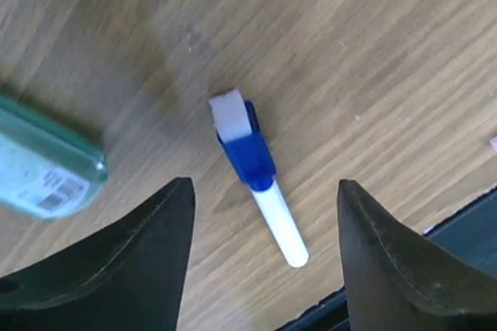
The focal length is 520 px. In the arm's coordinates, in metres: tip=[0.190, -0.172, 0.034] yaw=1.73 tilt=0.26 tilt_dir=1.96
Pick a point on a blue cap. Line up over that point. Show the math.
Blue cap: pixel (249, 153)
Where the gripper would land: (257, 164)
Offset right in the picture ~ -0.002 m
Offset up in the picture ~ 0.006 m
Picture right, in the arm's axes = (cos(yaw), sin(yaw)) = (cos(1.73), sin(1.73)) = (-0.159, 0.987)
Picture up, in the arm's axes = (-sin(yaw), cos(yaw)) = (-0.987, -0.159)
Move = offset right * picture right + offset up * picture up = -0.002 * (-0.159, 0.987) + 0.006 * (-0.987, -0.159) = (-0.006, -0.003) m
Target = tip + move = (0.190, -0.172) + (-0.006, -0.003) = (0.184, -0.175) m
Length of the move = sqrt((-0.006)**2 + (-0.003)**2) = 0.007 m
Lined up already (within 0.02 m)? 0.007 < 0.02, so yes
